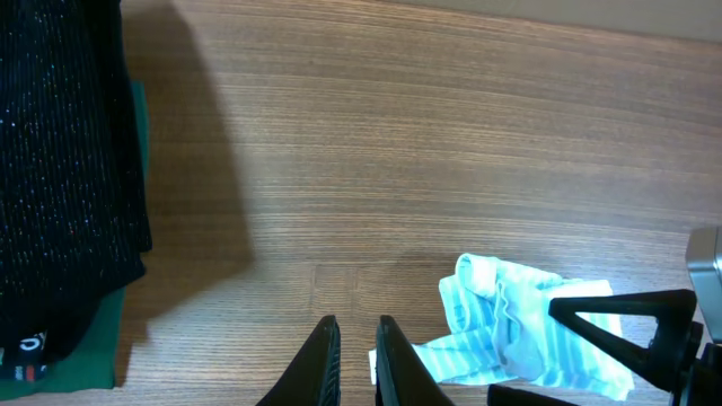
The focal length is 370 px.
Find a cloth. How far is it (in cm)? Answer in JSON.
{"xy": [508, 344], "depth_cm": 27.1}
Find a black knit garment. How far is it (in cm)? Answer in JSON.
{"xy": [73, 218], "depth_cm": 18.8}
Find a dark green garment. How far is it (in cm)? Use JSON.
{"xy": [84, 371], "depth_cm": 27.0}
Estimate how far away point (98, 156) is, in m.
0.196
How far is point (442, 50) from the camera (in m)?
0.390
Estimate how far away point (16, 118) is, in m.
0.187
